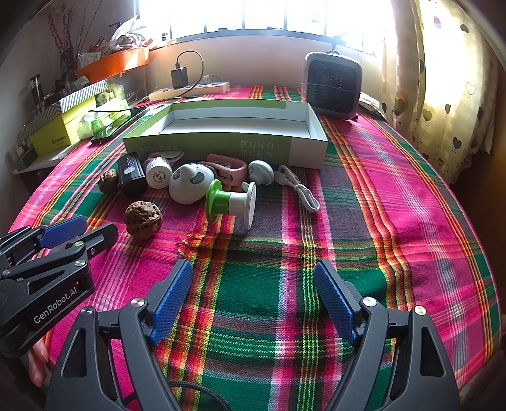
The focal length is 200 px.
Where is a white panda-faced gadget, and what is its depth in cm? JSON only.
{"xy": [190, 183], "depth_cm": 15.8}
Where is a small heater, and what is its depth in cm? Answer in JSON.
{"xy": [332, 85], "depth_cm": 28.3}
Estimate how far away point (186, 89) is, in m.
0.463
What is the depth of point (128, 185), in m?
0.155
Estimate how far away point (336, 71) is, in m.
0.262
